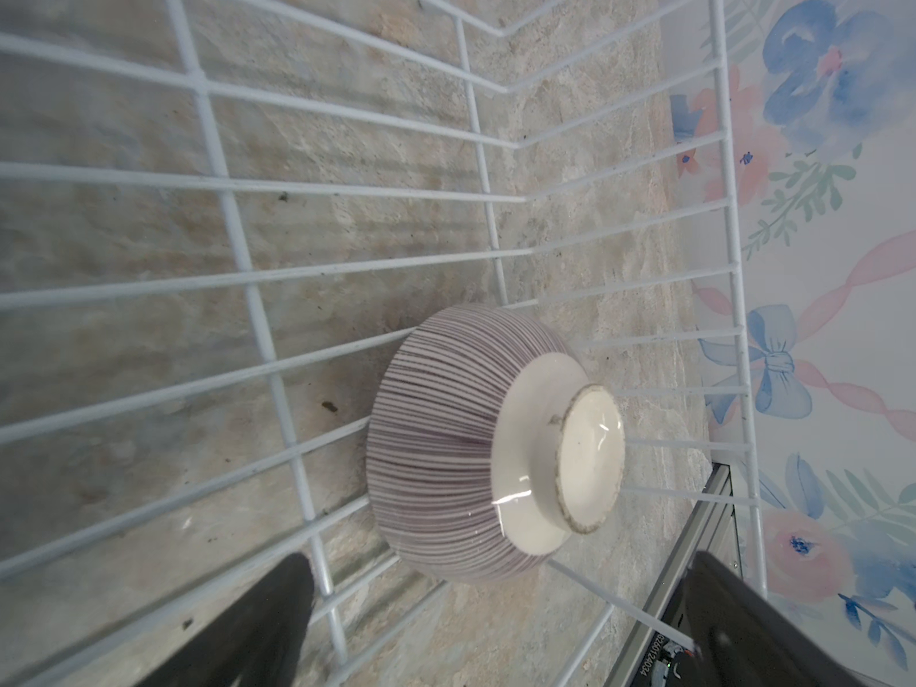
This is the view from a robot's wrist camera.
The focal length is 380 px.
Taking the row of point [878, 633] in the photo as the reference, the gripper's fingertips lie above it.
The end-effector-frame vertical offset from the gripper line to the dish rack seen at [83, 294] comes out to 5 centimetres up.
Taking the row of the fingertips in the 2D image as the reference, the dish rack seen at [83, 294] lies above it.
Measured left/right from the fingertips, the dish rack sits 11 centimetres left.
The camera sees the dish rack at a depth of 11 centimetres.
